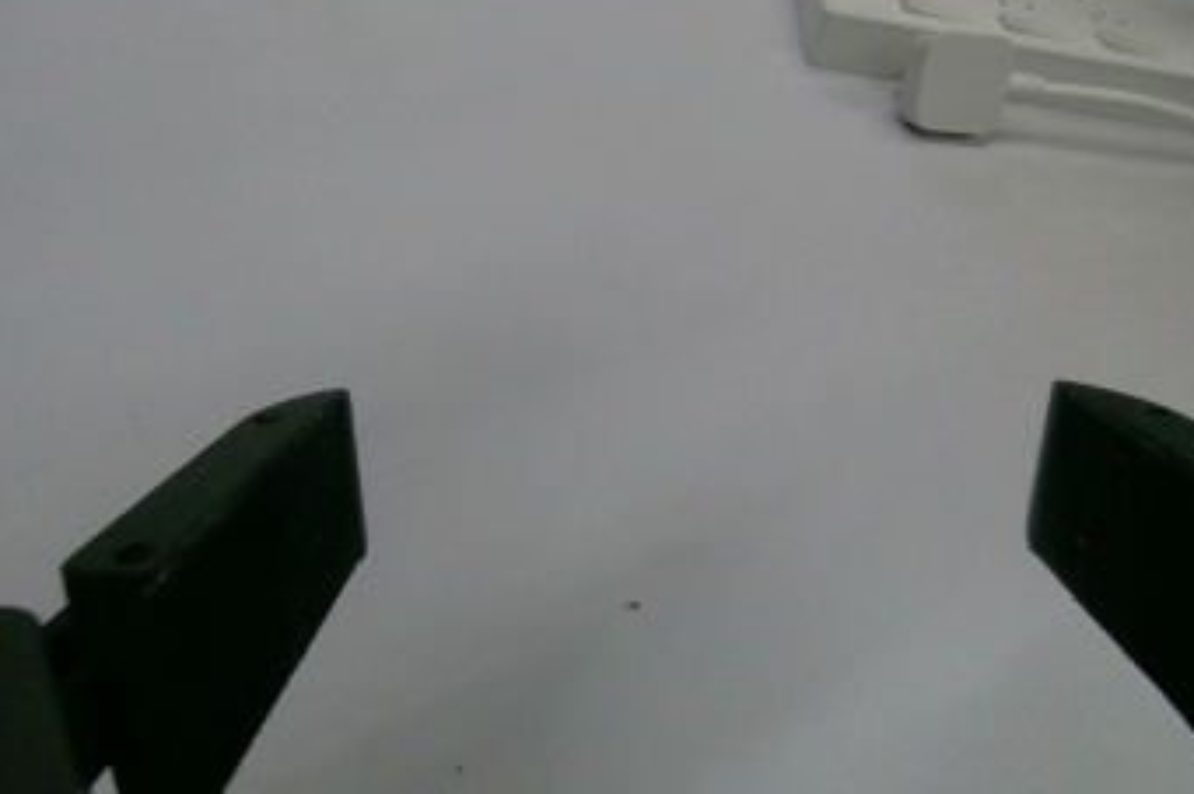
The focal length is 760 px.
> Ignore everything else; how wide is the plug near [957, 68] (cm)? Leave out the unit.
3.9
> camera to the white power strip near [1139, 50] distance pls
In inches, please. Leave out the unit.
12.9
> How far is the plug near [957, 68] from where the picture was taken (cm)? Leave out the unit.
28.9
